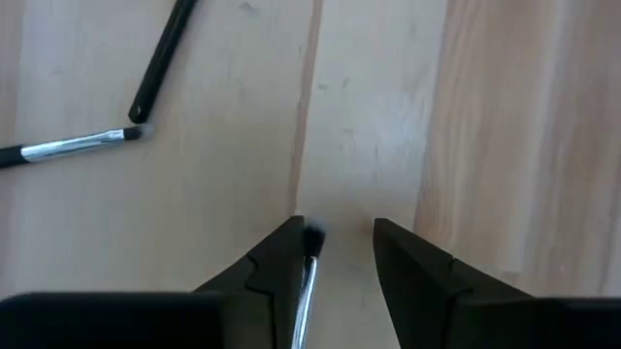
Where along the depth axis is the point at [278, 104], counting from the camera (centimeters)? 10.6 centimeters
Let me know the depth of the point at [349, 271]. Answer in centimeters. 11.2 centimeters
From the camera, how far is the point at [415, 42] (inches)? 4.3 inches
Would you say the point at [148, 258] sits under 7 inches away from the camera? yes
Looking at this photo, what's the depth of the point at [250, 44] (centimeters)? 10.5 centimeters
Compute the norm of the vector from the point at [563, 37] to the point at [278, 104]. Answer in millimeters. 105 millimeters
